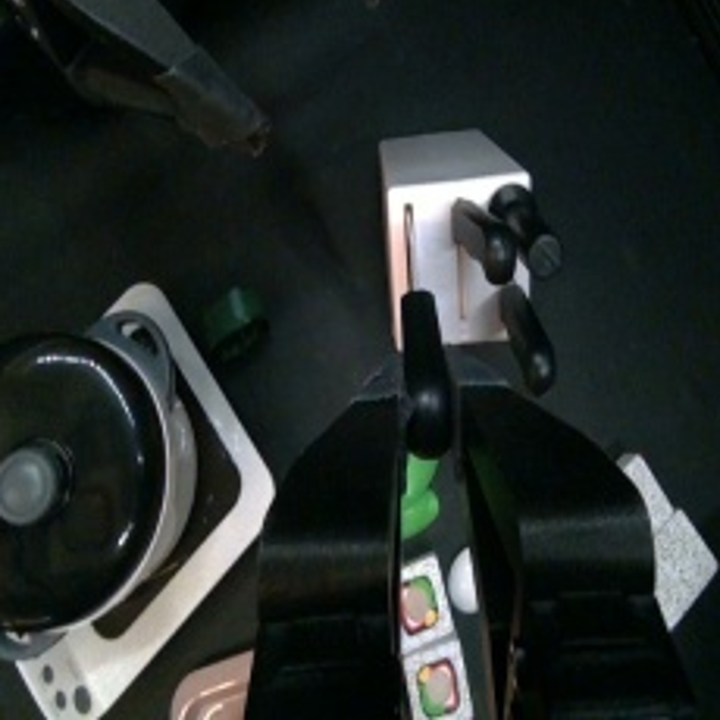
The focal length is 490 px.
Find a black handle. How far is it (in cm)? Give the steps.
Location: (424, 389)
Edge pixels: (406, 376), (450, 374)
Span in the image = √((450 − 406)² + (376 − 374)²) = 44 px
Actual span ≈ 1.1 cm
Distance from the camera = focal length × actual span / span in the image = 490 × 1.1 / 44 = 12.2 cm
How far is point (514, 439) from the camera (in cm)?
9.2
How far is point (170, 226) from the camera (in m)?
0.376
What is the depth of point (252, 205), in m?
0.380
